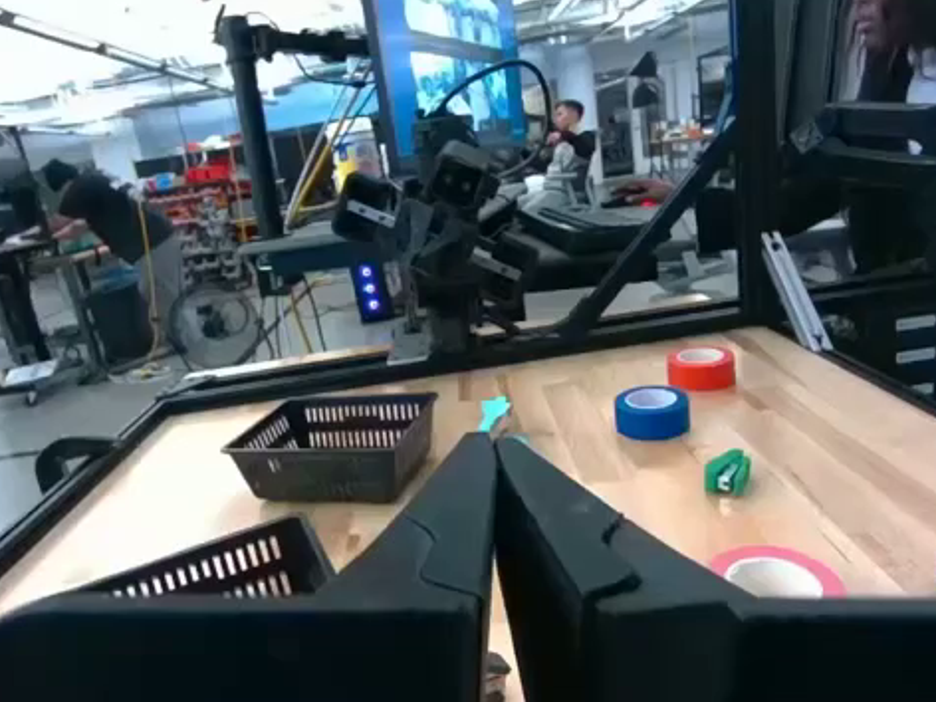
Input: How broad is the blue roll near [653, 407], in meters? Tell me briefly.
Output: Measured across, the blue roll near [653, 407] comes to 0.054 m.
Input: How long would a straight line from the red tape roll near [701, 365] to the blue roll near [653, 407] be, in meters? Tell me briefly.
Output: The red tape roll near [701, 365] and the blue roll near [653, 407] are 0.093 m apart.
